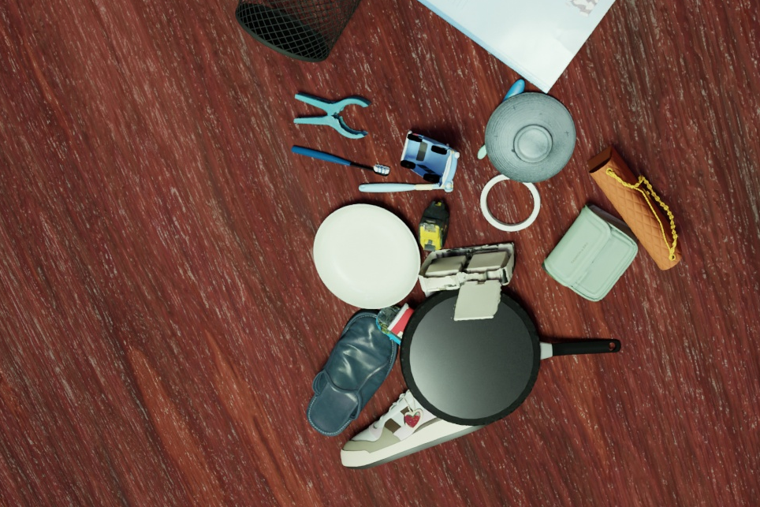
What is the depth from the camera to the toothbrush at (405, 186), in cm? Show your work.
Opposite edges: (358, 187), (453, 187)
True size across the line of sight ≈ 15.2 cm
Size in pixels = 453 − 358 = 95 px
Focal length ≈ 720 px
Distance = focal length × true size / size in pixels = 720 × 15.2 / 95 = 115.2 cm
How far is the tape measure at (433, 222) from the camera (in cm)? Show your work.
Opposite edges: (435, 200), (432, 251)
True size across the line of sight ≈ 8.0 cm
Size in pixels = √((435 − 432)² + (251 − 200)²) = 51 px
Distance = focal length × true size / size in pixels = 720 × 8.0 / 51 = 112.9 cm
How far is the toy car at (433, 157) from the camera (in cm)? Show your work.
Opposite edges: (402, 150), (455, 172)
True size across the line of sight ≈ 8.5 cm
Size in pixels = √((455 − 402)² + (172 − 150)²) = 57 px
Distance = focal length × true size / size in pixels = 720 × 8.5 / 57 = 107.4 cm
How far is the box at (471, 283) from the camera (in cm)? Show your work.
Opposite edges: (418, 276), (512, 276)
True size across the line of sight ≈ 14.2 cm
Size in pixels = 512 − 418 = 94 px
Distance = focal length × true size / size in pixels = 720 × 14.2 / 94 = 108.8 cm
